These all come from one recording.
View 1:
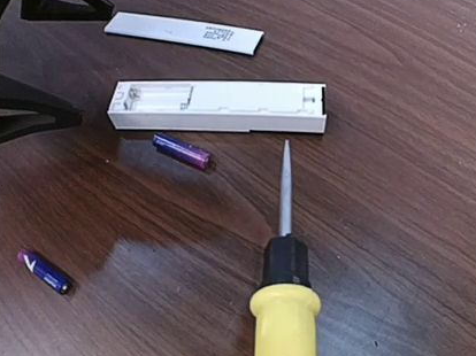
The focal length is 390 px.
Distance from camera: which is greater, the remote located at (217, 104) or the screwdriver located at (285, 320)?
The remote.
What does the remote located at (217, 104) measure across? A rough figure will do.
Approx. 4 cm.
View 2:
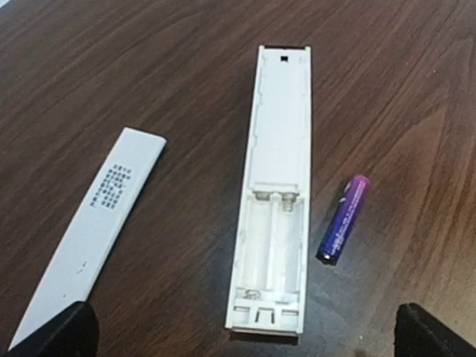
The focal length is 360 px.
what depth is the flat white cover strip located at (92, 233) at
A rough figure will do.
Approx. 17 cm.
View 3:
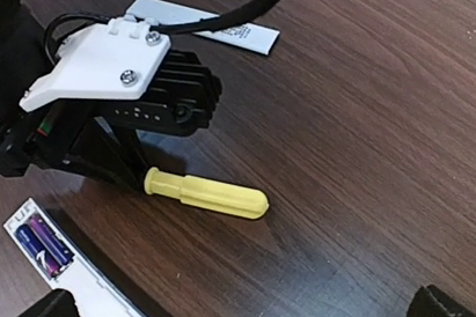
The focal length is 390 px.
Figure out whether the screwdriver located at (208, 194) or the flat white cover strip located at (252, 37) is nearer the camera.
The screwdriver.
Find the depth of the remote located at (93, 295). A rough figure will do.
Approx. 20 cm.
